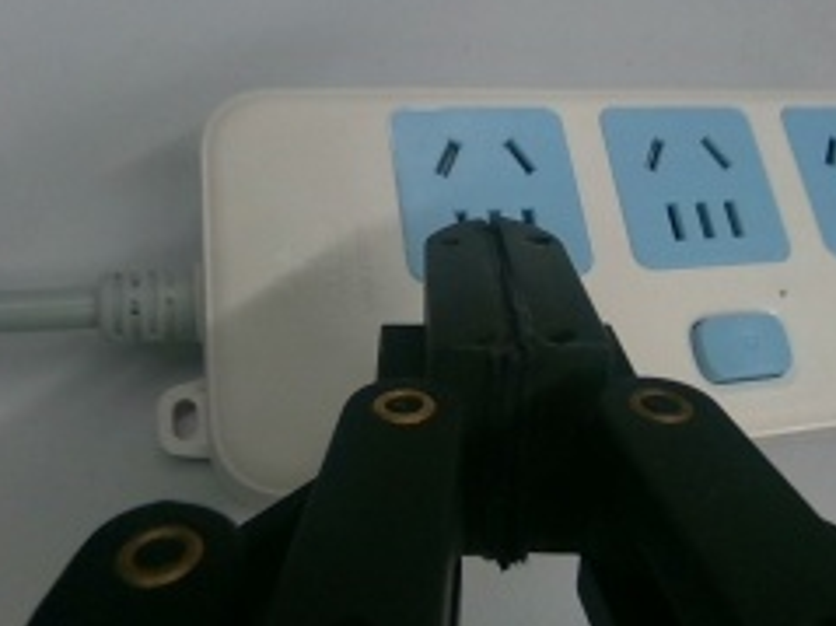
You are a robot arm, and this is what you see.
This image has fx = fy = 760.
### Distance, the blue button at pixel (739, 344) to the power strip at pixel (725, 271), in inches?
0.6 in.

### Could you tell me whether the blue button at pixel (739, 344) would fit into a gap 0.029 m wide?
Yes.

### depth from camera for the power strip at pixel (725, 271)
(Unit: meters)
0.142 m.

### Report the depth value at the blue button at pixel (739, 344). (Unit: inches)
5.3 in.

